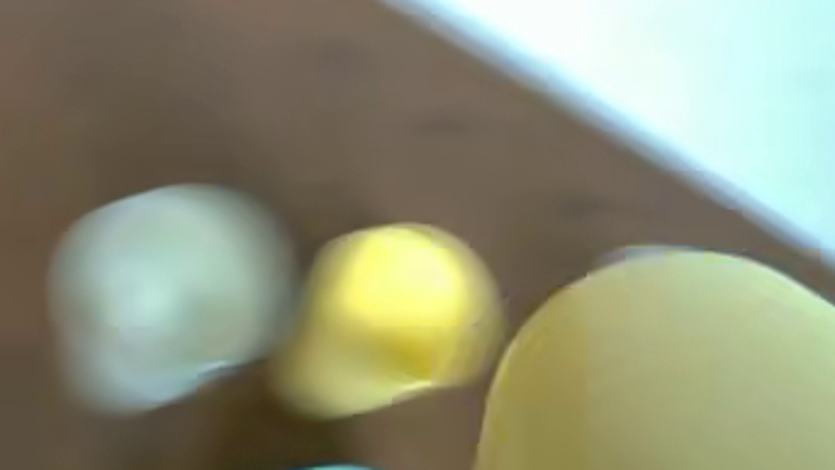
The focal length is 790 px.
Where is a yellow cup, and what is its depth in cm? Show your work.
Position in the image: (395, 337)
Endpoints: (355, 235), (404, 398)
Size in pixels = √((404 - 355)² + (398 - 235)²) = 170 px
Physical size ≈ 8.1 cm
Distance from the camera = focal length · physical size / size in pixels = 790 · 8.1 / 170 = 37.6 cm
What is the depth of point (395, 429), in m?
0.429
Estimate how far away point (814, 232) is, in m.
0.672
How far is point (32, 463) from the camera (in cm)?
33.7
